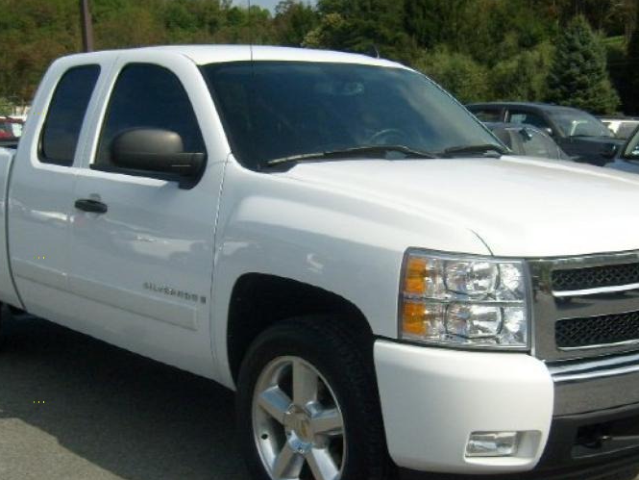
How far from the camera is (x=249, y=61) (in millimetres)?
5047

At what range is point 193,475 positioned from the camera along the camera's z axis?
4.67 metres

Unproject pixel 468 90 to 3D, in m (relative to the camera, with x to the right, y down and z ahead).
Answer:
(6.75, -6.73, 47.82)

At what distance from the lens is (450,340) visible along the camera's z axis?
351 centimetres

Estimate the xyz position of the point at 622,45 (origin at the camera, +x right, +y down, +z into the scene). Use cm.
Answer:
(2098, -1344, 7319)

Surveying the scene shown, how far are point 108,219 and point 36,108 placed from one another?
130cm

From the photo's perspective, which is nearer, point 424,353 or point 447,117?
point 424,353

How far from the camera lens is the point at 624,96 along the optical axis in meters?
59.4

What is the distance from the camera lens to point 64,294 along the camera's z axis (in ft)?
17.7

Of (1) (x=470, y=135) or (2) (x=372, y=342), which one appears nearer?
(2) (x=372, y=342)

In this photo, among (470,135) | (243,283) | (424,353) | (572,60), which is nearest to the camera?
(424,353)

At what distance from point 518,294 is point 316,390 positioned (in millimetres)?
911

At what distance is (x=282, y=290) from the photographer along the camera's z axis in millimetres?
4158

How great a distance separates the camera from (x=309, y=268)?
3.87m

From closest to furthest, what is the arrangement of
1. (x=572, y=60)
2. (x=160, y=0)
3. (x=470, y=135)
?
(x=470, y=135) → (x=160, y=0) → (x=572, y=60)

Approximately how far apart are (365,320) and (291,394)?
56 cm

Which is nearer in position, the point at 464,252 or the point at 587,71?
the point at 464,252

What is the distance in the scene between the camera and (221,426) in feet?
17.8

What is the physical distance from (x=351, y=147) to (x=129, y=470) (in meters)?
1.77

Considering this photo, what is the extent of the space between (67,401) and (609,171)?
3194 millimetres

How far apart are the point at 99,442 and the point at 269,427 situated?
4.39 feet

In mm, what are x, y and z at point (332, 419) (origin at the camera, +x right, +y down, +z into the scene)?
(50, 665, 3859)

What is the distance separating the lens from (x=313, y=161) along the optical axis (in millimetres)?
4478
